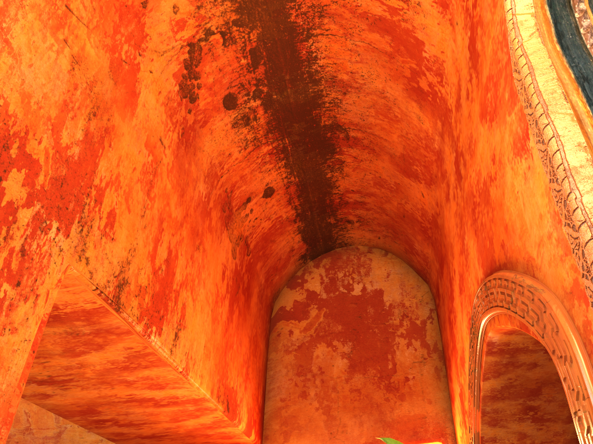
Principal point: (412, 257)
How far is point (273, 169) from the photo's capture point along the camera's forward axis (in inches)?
195

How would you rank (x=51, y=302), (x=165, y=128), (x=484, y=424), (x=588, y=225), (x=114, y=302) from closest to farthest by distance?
(x=588, y=225)
(x=51, y=302)
(x=114, y=302)
(x=165, y=128)
(x=484, y=424)

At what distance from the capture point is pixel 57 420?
536 cm

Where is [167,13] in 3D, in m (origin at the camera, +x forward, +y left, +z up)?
(3.23, 1.65, 1.60)

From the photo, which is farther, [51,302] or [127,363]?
[127,363]

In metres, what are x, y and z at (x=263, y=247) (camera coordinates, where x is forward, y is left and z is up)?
(5.45, 1.68, 0.11)

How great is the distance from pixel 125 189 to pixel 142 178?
9.5 inches

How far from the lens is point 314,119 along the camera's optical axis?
4.81 metres

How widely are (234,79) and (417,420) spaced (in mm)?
3845

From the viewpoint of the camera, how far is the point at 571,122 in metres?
1.62

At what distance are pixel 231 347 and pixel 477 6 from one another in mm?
3416

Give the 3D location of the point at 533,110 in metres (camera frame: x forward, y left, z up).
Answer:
(1.76, -0.41, 0.53)

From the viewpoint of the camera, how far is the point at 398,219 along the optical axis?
5.88 meters

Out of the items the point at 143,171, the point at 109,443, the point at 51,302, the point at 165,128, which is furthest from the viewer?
the point at 109,443

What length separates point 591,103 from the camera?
1.67 meters

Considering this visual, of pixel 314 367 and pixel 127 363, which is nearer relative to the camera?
pixel 127 363

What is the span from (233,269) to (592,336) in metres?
3.81

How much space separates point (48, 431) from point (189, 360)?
3.16 meters

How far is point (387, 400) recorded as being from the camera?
217 inches

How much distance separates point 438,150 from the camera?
14.4ft

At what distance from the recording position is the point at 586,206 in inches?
56.8

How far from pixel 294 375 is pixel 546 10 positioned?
15.6ft

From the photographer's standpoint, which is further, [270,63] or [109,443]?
[109,443]
